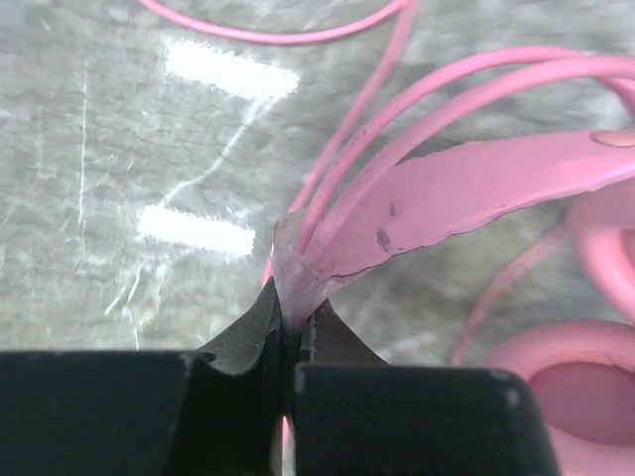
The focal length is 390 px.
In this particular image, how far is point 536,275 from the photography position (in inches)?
9.83

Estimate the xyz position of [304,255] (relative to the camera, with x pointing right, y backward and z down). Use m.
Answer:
(-0.003, -0.101, 0.004)

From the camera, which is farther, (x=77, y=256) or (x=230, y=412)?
(x=77, y=256)

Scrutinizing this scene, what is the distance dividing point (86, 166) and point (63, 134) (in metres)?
0.020

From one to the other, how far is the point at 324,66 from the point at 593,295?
22.8 centimetres

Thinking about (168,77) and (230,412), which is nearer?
(230,412)

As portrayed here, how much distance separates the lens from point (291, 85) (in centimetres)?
20.7

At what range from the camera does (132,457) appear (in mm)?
28

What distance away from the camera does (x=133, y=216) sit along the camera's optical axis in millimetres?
224

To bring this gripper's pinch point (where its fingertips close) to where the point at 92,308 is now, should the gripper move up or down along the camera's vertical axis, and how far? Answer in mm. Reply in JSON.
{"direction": "down", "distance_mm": 25}

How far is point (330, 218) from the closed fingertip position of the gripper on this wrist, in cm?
5.6

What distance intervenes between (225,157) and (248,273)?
0.071 meters

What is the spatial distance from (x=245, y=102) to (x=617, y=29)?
0.203 m

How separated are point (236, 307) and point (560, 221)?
8.22 inches

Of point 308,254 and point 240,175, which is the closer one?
point 308,254

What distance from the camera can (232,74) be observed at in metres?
0.203

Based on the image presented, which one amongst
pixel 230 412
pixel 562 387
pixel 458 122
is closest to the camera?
pixel 230 412

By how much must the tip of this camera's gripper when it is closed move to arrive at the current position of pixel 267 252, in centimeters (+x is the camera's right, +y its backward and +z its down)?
(-2.4, -8.6, -1.1)

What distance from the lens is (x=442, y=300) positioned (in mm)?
252

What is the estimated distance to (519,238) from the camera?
0.241 metres

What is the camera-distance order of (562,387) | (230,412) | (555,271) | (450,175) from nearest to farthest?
(230,412) < (450,175) < (562,387) < (555,271)

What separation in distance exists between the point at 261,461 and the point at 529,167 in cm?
9.0

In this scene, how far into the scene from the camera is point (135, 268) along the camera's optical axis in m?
0.234

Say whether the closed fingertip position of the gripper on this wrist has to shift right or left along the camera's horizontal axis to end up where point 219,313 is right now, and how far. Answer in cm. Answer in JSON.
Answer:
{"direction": "left", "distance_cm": 5.5}

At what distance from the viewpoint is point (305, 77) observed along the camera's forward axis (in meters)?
0.206

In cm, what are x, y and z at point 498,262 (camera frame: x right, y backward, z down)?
(11.6, -24.5, 1.4)

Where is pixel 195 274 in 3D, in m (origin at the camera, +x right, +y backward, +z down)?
(-0.073, -0.237, 0.021)
